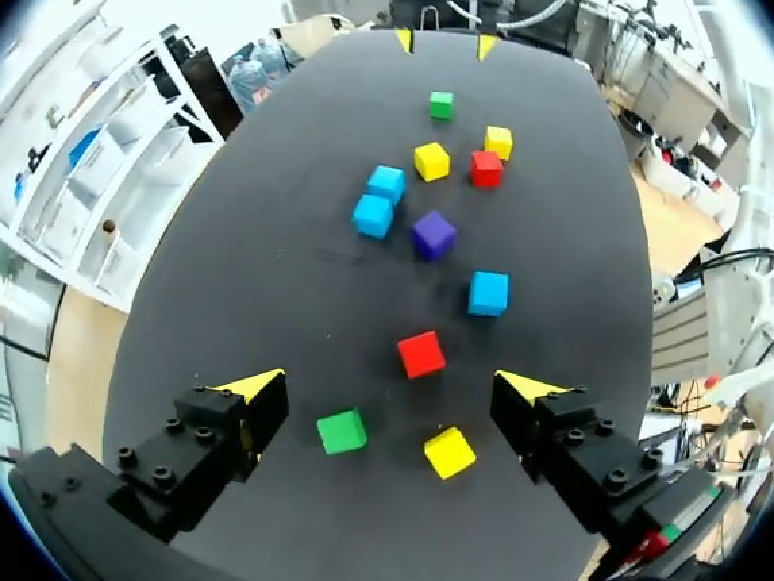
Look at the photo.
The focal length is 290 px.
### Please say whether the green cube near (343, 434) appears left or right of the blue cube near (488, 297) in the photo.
Left.

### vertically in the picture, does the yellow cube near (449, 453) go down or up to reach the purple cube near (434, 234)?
Up.

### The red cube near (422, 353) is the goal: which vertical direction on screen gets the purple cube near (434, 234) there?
Down.

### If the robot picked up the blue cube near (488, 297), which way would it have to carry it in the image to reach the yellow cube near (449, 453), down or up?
Down.

